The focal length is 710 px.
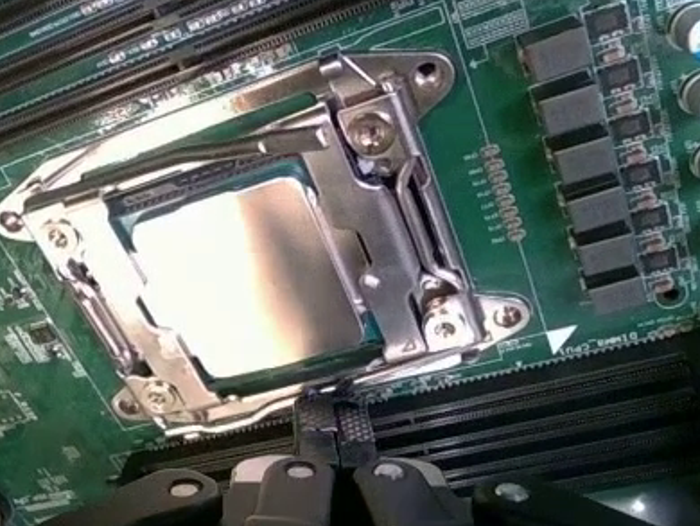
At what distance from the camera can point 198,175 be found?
0.135m

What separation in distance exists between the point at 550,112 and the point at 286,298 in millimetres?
62

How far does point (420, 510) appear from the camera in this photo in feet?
0.324

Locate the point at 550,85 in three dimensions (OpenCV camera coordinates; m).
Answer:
(0.035, -0.031, 0.126)

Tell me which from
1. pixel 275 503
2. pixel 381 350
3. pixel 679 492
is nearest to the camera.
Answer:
pixel 275 503

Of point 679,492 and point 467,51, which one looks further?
point 679,492

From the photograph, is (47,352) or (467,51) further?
(47,352)

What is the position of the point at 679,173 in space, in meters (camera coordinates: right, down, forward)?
(0.061, -0.017, 0.138)

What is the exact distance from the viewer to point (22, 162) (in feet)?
0.460

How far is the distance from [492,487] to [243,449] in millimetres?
86

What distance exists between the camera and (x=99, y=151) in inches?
5.39

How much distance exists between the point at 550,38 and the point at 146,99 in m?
0.073

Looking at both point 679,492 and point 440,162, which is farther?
point 679,492

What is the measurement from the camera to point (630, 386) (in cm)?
15.9

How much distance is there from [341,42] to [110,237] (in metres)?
0.061

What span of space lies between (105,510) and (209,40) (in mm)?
79

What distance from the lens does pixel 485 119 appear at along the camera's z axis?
133 mm

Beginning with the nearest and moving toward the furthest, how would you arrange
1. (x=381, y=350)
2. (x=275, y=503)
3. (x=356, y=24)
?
1. (x=275, y=503)
2. (x=356, y=24)
3. (x=381, y=350)

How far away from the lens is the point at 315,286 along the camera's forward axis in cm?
14.5

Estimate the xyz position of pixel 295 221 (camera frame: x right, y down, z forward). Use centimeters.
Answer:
(-1.1, -0.8, 13.7)

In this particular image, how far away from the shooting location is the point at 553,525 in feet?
0.318

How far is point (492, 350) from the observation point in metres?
0.162

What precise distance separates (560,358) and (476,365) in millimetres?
18
